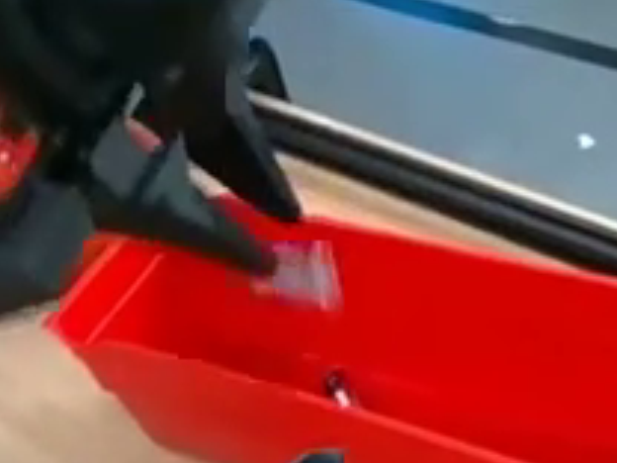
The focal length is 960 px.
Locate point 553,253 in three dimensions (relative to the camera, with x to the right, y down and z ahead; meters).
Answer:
(0.143, 0.013, 0.549)

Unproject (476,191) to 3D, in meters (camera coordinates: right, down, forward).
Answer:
(0.104, -0.024, 0.587)

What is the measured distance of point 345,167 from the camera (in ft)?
2.11

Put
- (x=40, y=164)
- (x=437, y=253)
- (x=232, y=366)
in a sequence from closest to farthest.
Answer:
(x=40, y=164) → (x=437, y=253) → (x=232, y=366)

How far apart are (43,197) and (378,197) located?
0.35 metres

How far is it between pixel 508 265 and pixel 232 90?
0.14m

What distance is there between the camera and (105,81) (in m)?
0.31

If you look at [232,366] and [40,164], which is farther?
[232,366]

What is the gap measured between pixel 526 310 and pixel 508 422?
0.07m

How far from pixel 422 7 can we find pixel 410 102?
0.41 m

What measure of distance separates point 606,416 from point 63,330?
25.1 centimetres

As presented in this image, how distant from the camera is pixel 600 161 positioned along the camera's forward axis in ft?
6.35

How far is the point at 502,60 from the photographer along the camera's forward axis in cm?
228.6

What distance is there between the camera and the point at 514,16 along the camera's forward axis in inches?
95.05

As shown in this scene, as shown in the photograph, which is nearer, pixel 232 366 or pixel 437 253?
pixel 437 253

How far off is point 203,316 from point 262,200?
0.17 meters

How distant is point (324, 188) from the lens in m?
0.64

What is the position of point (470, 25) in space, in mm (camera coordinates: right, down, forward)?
(408, -508, 2422)

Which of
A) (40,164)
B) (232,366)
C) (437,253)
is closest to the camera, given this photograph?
(40,164)

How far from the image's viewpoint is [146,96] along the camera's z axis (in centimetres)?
34.8

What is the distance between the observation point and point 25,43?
0.984 ft

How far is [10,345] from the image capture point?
598 millimetres

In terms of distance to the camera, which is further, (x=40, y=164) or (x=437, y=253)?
(x=437, y=253)
